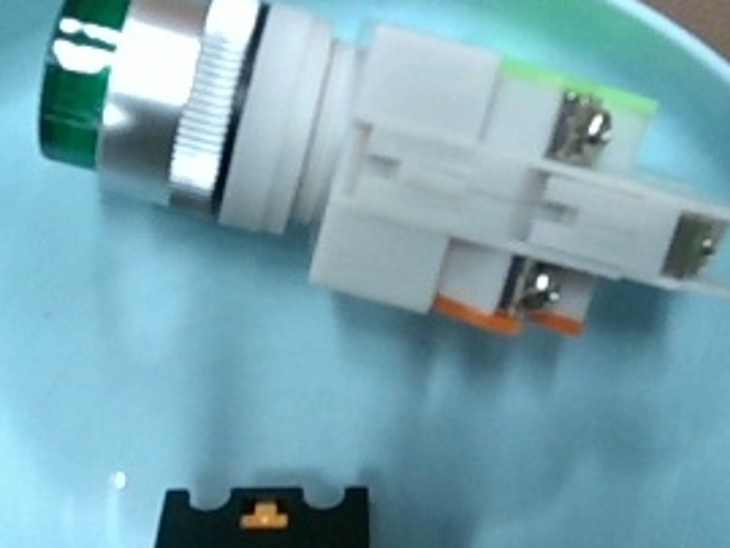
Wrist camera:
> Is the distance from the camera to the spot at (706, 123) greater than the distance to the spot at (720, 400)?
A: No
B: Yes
A: No
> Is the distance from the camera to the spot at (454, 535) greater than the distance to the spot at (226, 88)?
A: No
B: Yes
B: Yes
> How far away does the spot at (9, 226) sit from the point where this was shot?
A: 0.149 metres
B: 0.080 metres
A: 0.149 metres
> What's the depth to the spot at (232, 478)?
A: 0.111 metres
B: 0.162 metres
B: 0.162 metres
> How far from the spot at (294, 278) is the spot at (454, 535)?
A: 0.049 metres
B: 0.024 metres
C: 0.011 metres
A: 0.049 metres
